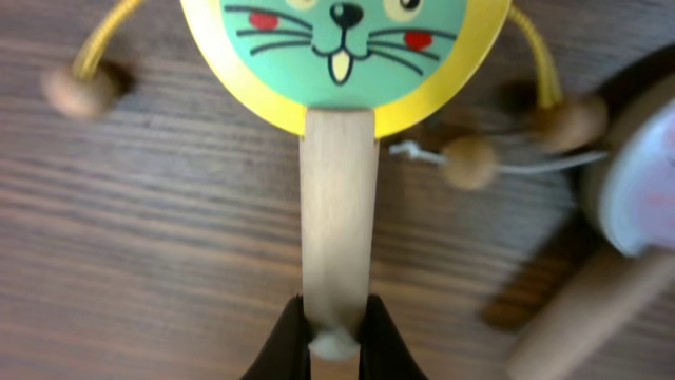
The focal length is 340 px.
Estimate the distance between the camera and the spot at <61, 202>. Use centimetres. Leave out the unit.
9.5
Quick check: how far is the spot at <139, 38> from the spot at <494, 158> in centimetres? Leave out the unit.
7.8
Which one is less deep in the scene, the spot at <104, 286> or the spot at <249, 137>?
spot at <249, 137>
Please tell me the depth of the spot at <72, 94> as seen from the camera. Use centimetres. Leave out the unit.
7.0
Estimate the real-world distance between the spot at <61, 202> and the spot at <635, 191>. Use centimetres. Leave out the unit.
14.3
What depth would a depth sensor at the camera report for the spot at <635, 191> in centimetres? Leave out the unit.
7.2
